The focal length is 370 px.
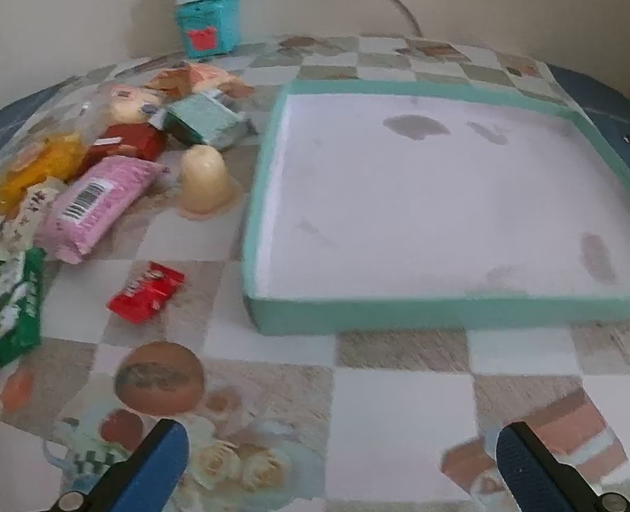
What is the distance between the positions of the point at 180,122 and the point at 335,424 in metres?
0.251

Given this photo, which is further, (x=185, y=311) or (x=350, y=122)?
(x=350, y=122)

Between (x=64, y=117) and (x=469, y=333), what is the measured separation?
21.75 inches

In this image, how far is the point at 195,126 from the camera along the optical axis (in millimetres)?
272

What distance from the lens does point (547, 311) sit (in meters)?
0.161

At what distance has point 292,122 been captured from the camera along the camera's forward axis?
1.004 ft

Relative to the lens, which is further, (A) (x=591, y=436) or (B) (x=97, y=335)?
(B) (x=97, y=335)

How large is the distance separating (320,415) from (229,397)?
0.043m

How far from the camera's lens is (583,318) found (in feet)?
0.543

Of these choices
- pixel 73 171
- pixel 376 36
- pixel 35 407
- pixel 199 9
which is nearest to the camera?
pixel 35 407

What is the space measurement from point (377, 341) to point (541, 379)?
88 mm

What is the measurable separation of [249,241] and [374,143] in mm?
152

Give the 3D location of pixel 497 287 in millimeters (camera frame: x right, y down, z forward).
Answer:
(101, 15, 190)

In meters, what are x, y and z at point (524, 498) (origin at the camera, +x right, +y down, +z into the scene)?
(0.055, 0.062, 0.070)

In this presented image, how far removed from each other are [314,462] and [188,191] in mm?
181

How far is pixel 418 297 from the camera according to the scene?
0.155 metres

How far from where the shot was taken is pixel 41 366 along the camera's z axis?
172 mm

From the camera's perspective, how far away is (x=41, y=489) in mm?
124

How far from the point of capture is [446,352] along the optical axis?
0.553ft

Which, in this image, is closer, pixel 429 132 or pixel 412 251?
pixel 412 251

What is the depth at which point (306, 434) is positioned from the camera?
147 mm

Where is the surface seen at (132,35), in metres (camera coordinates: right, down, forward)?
(-0.315, -0.393, 0.506)

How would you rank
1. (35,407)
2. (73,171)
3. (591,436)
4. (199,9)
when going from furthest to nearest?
1. (199,9)
2. (73,171)
3. (35,407)
4. (591,436)
